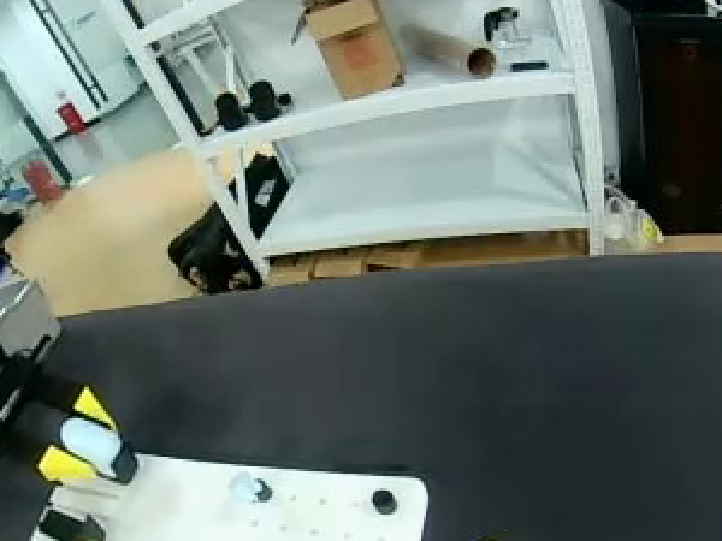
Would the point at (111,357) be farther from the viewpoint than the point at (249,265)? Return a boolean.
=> false
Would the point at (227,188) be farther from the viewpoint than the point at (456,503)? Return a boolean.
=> true
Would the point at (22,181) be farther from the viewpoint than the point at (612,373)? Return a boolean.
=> true
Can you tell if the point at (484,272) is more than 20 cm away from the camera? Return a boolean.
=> true
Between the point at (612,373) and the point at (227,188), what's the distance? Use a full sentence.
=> Taking depth into account, the point at (612,373) and the point at (227,188) are 152.6 cm apart.
